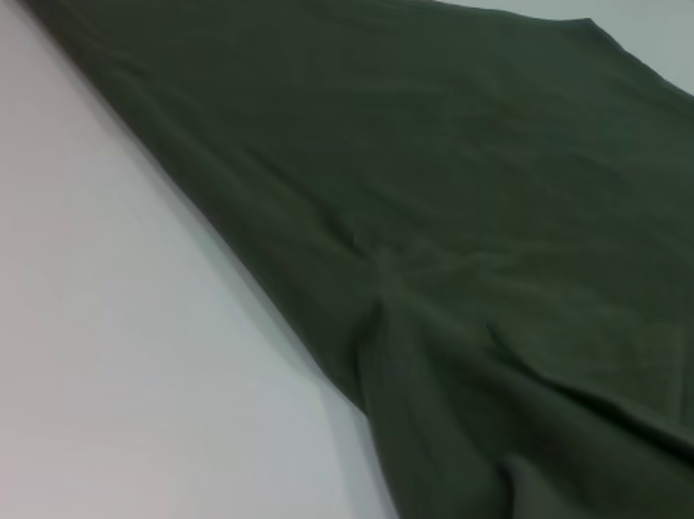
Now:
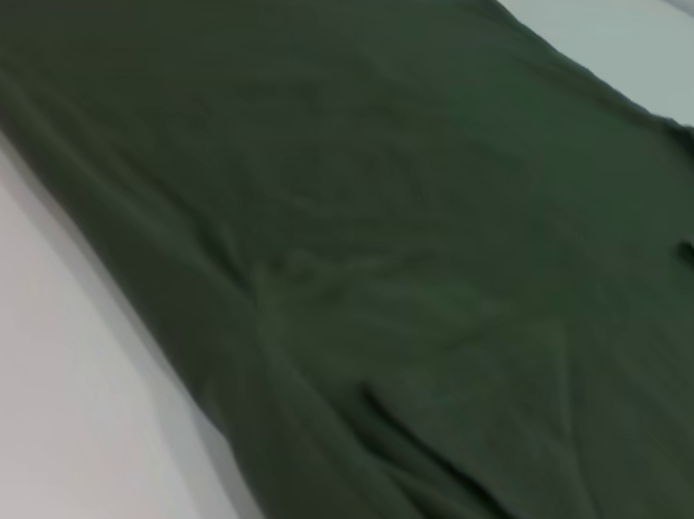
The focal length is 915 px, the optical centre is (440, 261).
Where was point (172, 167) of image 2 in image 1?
[300, 160]
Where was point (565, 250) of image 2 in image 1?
[675, 260]
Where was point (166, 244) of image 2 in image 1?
[296, 226]
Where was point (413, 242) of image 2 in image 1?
[525, 242]
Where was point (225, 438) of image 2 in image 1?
[352, 400]
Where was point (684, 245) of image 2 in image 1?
out of view
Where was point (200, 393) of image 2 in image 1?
[330, 358]
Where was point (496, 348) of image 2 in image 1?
[608, 343]
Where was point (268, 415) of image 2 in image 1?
[393, 383]
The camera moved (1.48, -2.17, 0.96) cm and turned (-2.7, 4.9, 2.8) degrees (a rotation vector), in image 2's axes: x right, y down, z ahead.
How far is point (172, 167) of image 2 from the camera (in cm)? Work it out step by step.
Same point in image 1: (300, 160)
Lens distortion: small
Corrected for the turn = (300, 160) rotated by (2.7, -4.9, -2.8) degrees = (212, 123)
Disparity in y = 123 - 167 = -44 px
Pixels from centre = 123 - 261 = -138 px
Depth = (focal length * move down - pixels from centre * move ahead) / disparity = (915 * (-2.17) - (-138) * 0.96) / (-44) = (-1985.55 - (-132.48)) / (-44) = -1853.07 / (-44) = 42.1 cm
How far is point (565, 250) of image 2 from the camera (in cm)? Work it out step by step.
Same point in image 1: (675, 260)
Lens distortion: small
Corrected for the turn = (675, 260) rotated by (2.7, -4.9, -2.8) degrees = (592, 208)
Disparity in y = 208 - 250 = -42 px
Pixels from centre = 208 - 261 = -53 px
Depth = (focal length * move down - pixels from centre * move ahead) / disparity = (915 * (-2.17) - (-53) * 0.96) / (-42) = (-1985.55 - (-50.88)) / (-42) = -1934.67 / (-42) = 46.1 cm
